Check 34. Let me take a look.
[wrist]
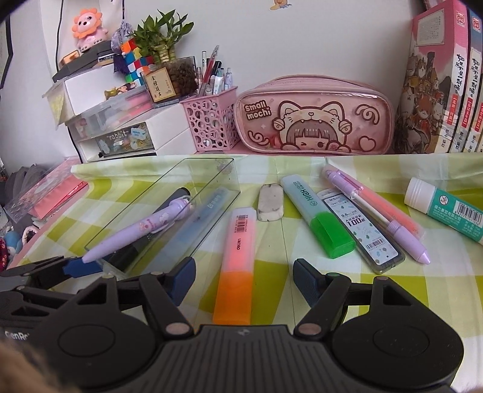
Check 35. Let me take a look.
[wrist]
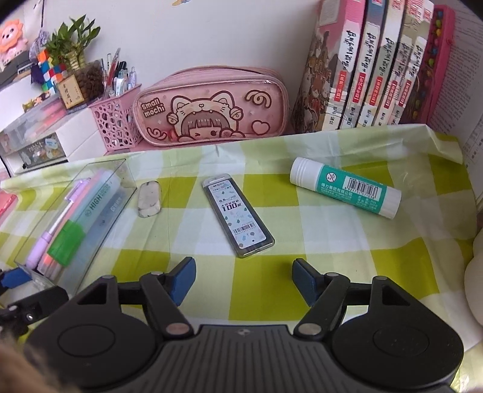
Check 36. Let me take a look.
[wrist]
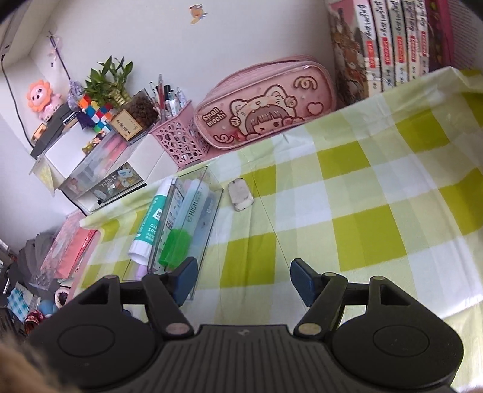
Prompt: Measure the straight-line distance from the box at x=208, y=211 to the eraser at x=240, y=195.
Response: They're about 4 centimetres apart.

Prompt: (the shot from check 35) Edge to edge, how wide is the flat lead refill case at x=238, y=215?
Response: Approximately 3 centimetres.

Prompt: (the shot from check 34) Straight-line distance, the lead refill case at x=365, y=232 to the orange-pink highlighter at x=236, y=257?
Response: That's roughly 11 centimetres.

